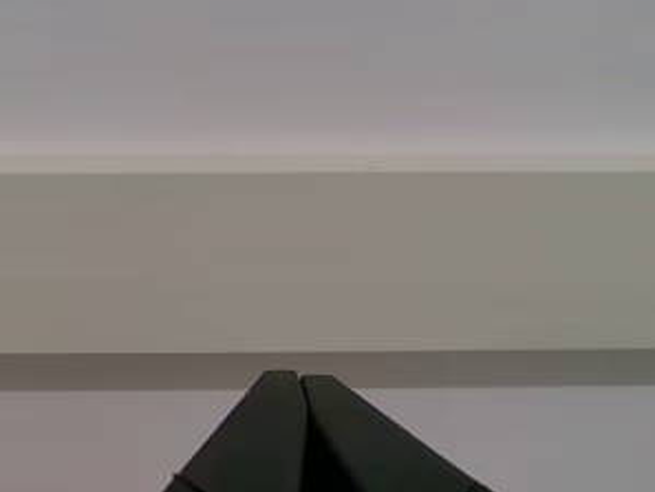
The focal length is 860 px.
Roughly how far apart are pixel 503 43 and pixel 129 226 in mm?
193

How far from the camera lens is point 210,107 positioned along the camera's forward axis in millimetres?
398

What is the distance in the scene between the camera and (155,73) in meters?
0.39

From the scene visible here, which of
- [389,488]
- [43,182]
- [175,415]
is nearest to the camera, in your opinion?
[389,488]

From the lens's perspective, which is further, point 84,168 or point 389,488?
point 84,168

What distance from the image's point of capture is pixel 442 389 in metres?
0.47

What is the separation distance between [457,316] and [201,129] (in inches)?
6.10

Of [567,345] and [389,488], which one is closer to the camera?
[389,488]

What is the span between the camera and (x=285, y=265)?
409mm

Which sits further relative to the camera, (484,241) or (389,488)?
(484,241)

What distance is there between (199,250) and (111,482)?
0.15 m

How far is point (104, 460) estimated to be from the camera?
456 mm

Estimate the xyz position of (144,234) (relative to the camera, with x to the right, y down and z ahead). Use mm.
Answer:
(-87, -5, 398)

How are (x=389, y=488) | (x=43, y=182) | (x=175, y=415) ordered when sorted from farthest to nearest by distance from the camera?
1. (x=175, y=415)
2. (x=43, y=182)
3. (x=389, y=488)

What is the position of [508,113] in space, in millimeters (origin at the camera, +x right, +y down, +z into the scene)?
(83, -62, 413)

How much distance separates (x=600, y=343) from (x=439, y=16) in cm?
17.8

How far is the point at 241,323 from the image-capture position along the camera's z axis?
1.367 ft

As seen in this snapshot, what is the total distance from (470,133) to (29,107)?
20.8 cm

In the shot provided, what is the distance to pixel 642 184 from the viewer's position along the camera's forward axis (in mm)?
412

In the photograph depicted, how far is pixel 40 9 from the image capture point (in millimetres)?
377

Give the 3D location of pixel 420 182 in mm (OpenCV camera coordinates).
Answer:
(42, -29, 402)

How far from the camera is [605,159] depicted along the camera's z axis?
41.6 cm

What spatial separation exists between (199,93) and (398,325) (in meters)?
0.15
